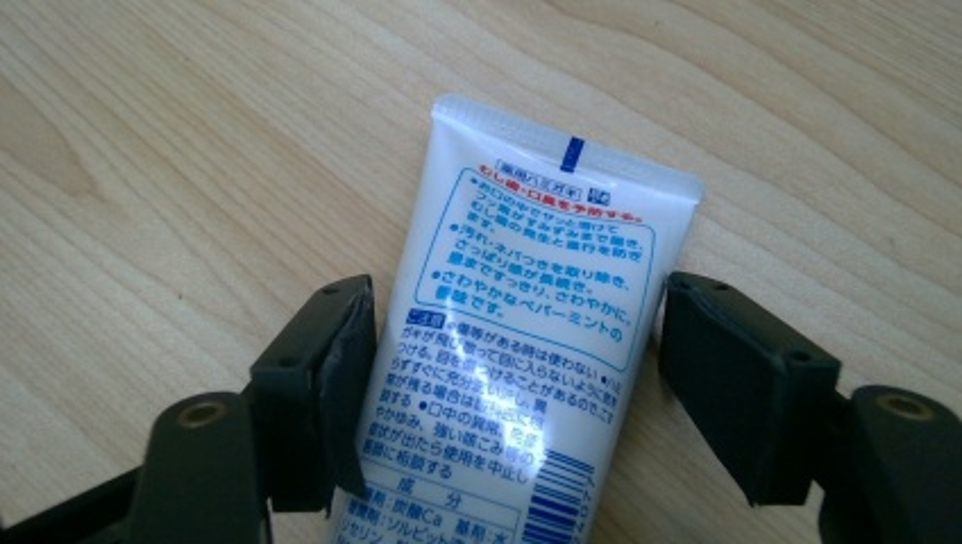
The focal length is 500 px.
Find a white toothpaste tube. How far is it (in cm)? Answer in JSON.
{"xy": [545, 214], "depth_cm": 8.6}
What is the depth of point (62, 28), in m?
0.124
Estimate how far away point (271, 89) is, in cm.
12.1
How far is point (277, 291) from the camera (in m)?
0.110
